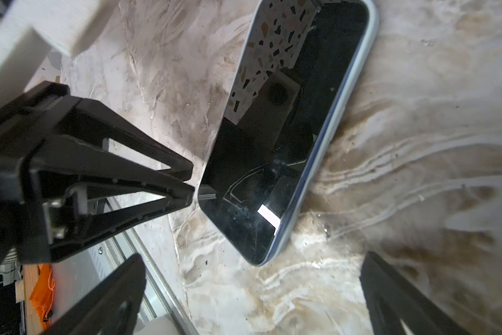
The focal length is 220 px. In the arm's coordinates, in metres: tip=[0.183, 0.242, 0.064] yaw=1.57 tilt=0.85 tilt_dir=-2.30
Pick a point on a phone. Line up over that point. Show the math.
Phone: pixel (312, 35)
Where the gripper would land: (304, 232)
Error right in the picture ≈ 0.013 m
Error up in the picture ≈ 0.103 m
Picture right, in the arm's axes = (cos(yaw), sin(yaw)) = (cos(1.57), sin(1.57)) = (0.001, 1.000)
Picture up, in the arm's axes = (-sin(yaw), cos(yaw)) = (-1.000, 0.001)
Move = error right × picture right + error up × picture up = 0.013 × (0.001, 1.000) + 0.103 × (-1.000, 0.001) = (-0.103, 0.013) m
New position = tip + move = (0.183, 0.242) + (-0.103, 0.013) = (0.080, 0.255) m
Length of the move = √((-0.103)² + 0.013²) = 0.104 m
Lined up before the move (within 0.02 m)? 0.104 ≥ 0.02, so no
